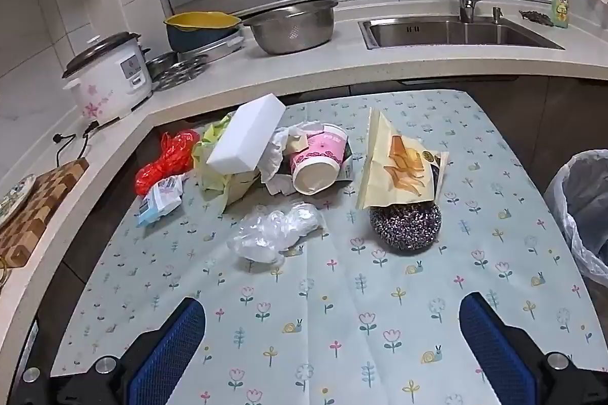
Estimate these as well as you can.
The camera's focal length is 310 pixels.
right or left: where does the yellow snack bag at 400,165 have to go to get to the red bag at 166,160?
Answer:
left
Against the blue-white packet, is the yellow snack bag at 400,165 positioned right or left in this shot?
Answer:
right
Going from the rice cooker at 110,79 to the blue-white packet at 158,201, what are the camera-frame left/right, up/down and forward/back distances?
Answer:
right 31.7 cm / down 32.8 cm / back 19.5 cm
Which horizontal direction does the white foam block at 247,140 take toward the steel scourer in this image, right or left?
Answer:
right
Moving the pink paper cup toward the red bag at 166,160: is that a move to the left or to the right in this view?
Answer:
left
